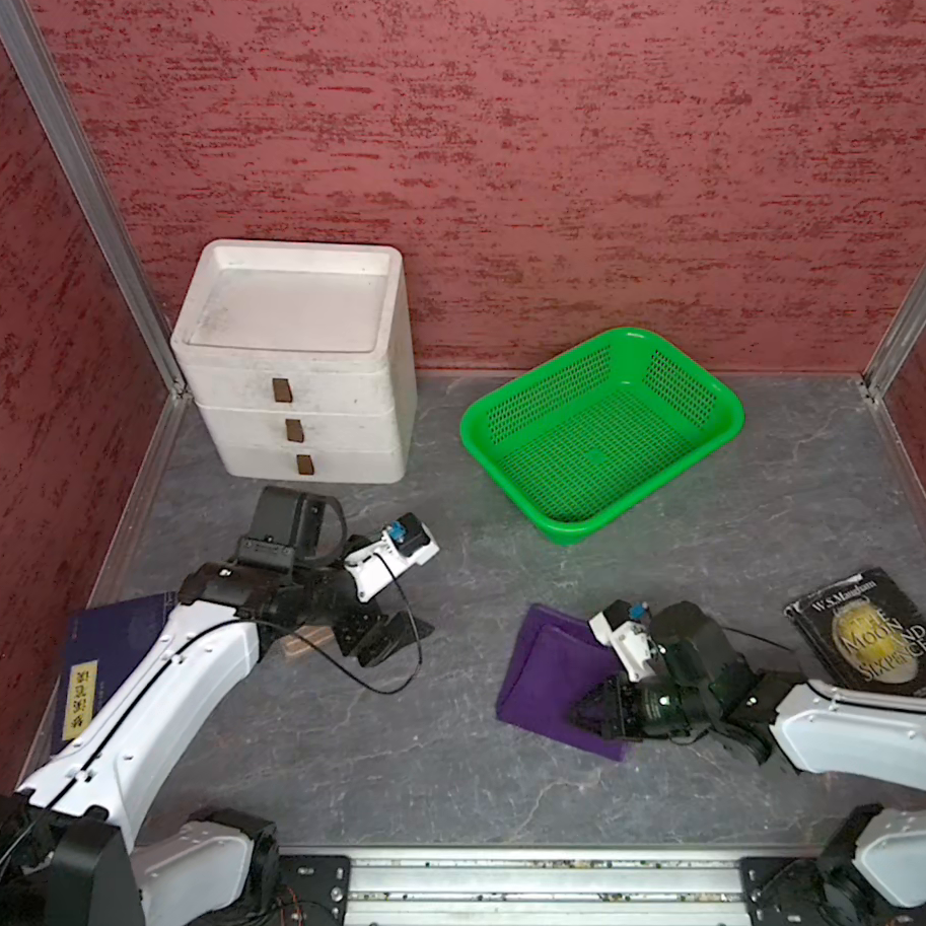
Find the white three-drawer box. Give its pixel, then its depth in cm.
(299, 359), 90.3 cm
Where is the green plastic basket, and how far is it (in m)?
(569, 440), 1.141 m
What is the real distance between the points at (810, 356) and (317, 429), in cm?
82.5
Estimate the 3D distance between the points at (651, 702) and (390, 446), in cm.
49.5
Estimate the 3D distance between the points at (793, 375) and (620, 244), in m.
0.405
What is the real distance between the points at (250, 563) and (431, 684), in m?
0.343
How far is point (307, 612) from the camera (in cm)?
68.5
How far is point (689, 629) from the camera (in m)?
0.698
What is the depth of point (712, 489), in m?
1.097
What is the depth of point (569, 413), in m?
1.170
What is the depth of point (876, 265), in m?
1.107
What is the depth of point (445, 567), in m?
1.006
